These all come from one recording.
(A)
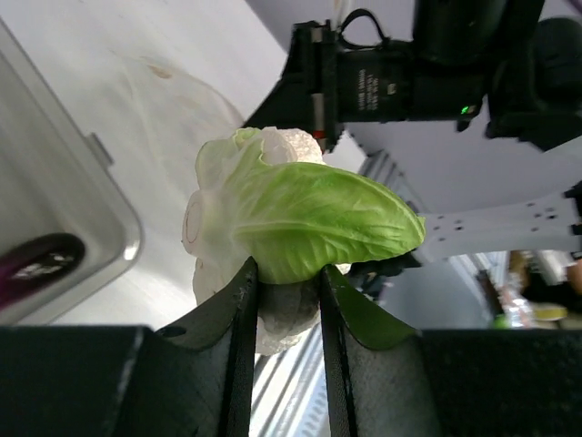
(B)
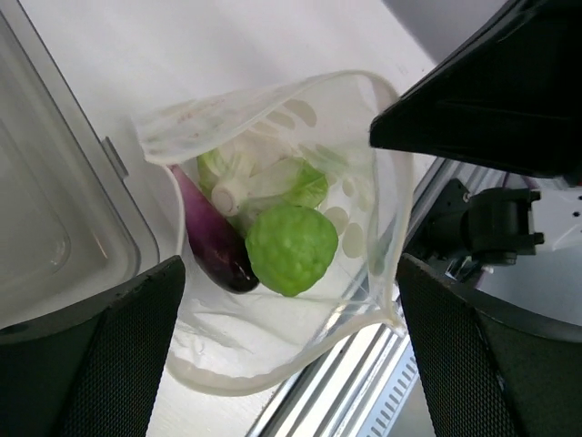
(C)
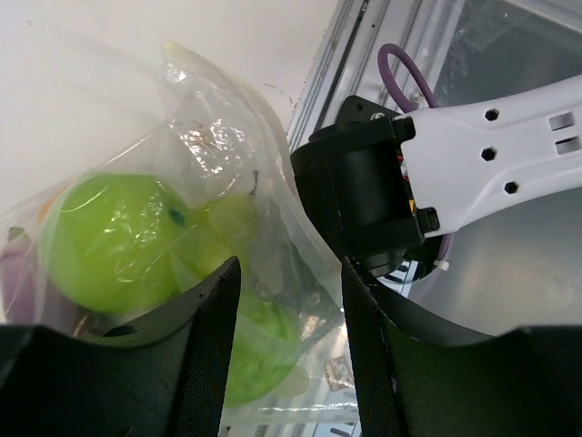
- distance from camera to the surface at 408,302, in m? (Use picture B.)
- About 0.136 metres.
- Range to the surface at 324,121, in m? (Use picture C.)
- About 0.330 metres.
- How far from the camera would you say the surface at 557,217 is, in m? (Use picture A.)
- About 0.409 metres.
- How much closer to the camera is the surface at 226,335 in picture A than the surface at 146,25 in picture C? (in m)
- 0.252 metres.
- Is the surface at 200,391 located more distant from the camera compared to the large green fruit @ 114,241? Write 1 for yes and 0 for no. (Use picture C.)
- 0
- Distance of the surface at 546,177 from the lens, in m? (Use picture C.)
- About 0.156 metres.
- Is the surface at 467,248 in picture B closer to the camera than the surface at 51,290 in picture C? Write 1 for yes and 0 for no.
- 0
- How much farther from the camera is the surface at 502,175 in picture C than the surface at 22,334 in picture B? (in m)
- 0.091 metres.
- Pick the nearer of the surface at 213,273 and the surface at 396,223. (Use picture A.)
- The surface at 396,223.
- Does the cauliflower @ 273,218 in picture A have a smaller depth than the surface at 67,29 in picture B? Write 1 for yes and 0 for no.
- 1
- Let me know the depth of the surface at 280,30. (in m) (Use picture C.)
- About 0.335 metres.
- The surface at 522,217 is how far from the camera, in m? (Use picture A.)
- About 0.432 metres.
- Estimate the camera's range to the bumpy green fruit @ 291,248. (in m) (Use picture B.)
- About 0.275 metres.
